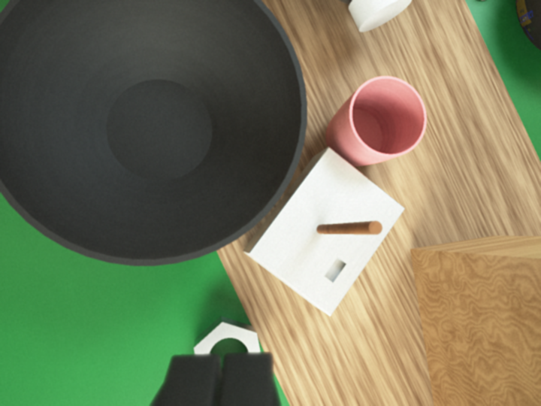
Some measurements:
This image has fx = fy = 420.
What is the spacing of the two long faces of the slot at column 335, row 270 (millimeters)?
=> 6
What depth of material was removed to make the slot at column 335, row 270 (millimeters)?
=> 4
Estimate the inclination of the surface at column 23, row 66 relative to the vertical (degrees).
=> 32
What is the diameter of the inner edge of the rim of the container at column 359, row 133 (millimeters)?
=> 37
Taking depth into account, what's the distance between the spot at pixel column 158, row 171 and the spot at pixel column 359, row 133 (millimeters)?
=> 116
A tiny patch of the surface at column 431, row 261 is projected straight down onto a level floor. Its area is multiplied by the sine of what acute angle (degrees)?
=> 0
